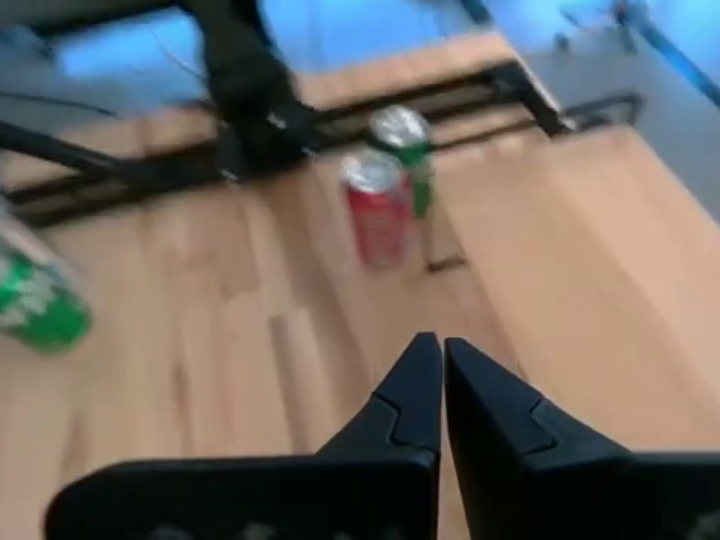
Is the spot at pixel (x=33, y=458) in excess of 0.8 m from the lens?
No
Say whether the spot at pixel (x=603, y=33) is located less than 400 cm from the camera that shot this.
Yes
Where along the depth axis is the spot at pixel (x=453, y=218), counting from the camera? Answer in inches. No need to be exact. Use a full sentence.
In camera coordinates, the spot at pixel (x=453, y=218) has a depth of 15 in.
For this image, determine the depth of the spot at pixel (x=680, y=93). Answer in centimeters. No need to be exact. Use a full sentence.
From where the picture was taken, the spot at pixel (x=680, y=93) is about 185 cm away.
